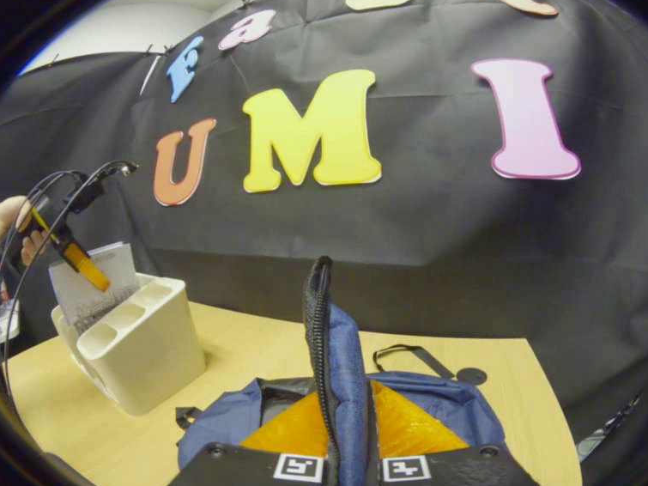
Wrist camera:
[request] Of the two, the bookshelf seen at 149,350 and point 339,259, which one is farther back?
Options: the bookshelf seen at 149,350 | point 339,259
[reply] point 339,259
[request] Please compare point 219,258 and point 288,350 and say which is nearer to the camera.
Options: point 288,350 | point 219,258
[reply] point 288,350
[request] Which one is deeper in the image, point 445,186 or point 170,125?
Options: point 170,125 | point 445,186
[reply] point 170,125
